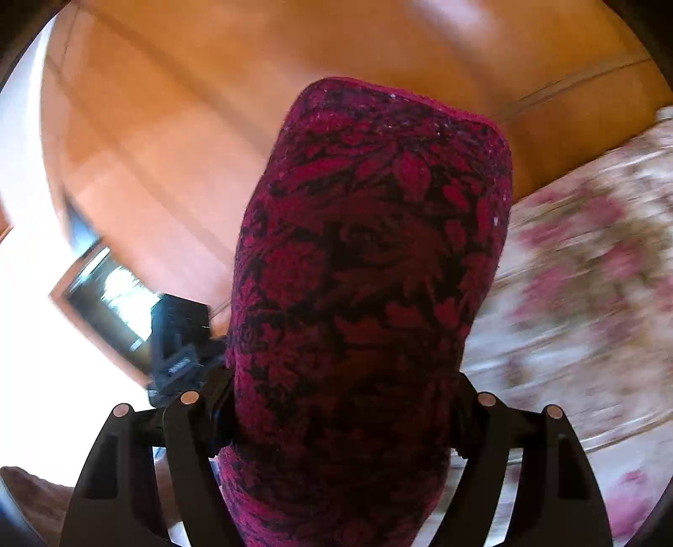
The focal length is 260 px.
closer one (pixel [368, 459], pixel [417, 80]):
pixel [368, 459]
camera proximity pixel [530, 229] vs pixel [345, 186]:
pixel [345, 186]
pixel [292, 273] depth from viewpoint:
7.4 centimetres
pixel [400, 162] z distance from camera:
7.2 centimetres
